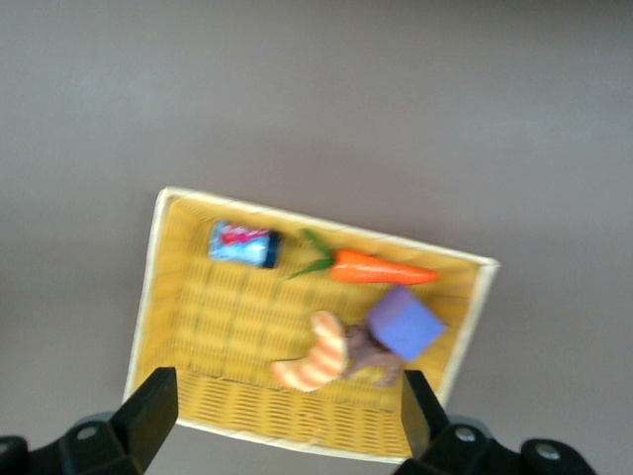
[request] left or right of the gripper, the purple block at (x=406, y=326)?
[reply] Easy: right.
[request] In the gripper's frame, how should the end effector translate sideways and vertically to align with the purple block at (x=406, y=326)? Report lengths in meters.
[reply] You'd move 0.117 metres to the right and 0.077 metres down.
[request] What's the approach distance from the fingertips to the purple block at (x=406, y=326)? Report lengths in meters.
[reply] Roughly 0.283 metres.
